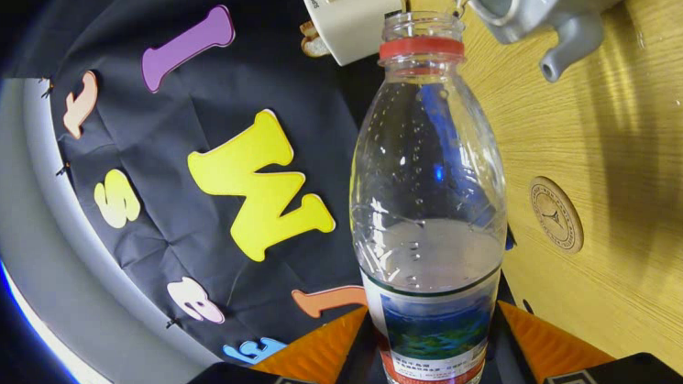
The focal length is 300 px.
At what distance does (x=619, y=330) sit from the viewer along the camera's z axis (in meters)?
0.18

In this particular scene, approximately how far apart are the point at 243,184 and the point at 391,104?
701mm

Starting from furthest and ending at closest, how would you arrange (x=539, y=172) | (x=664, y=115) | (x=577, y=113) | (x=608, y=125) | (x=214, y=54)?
(x=214, y=54)
(x=539, y=172)
(x=577, y=113)
(x=608, y=125)
(x=664, y=115)

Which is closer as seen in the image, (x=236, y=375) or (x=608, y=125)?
(x=236, y=375)

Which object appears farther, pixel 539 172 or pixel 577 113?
pixel 539 172

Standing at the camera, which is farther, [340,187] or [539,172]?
[340,187]

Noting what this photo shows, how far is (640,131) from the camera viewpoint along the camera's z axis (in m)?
0.10

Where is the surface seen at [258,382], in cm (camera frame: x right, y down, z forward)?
(-3.3, 6.7, 7.3)

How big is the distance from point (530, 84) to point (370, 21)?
11.73 inches

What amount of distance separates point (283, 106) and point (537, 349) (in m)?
0.70

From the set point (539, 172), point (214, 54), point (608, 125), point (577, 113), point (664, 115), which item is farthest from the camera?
point (214, 54)

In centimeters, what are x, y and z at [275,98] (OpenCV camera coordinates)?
(-17.2, -24.8, 66.9)

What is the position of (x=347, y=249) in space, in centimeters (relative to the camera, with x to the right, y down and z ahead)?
(1.2, 16.5, 73.6)

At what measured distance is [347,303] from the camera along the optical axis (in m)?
0.78

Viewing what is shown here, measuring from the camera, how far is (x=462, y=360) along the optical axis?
10.2 cm

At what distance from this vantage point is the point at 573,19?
3.05 inches

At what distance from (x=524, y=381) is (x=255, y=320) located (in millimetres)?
992

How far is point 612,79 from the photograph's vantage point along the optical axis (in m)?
0.10

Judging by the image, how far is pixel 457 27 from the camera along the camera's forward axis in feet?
0.28

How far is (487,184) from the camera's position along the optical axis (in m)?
0.09

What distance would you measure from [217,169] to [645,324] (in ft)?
2.91

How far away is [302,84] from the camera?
0.65 m
